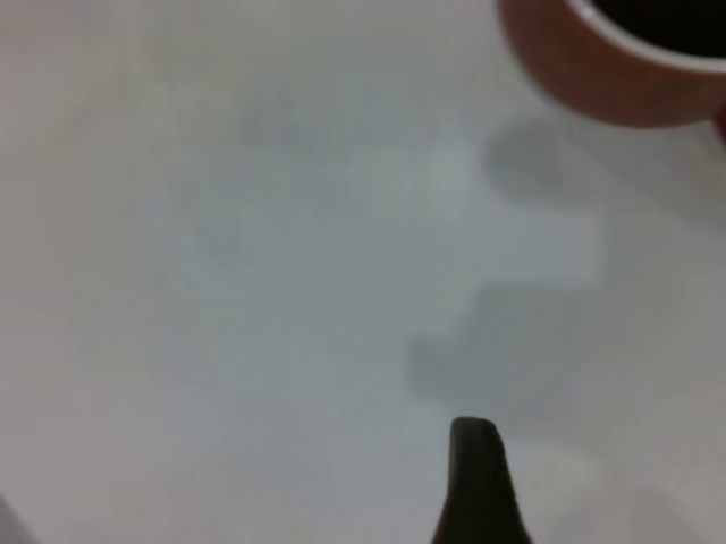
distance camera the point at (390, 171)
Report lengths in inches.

Around 9.9in

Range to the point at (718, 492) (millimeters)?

Around 249mm

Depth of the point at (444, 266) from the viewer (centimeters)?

Around 25.3cm

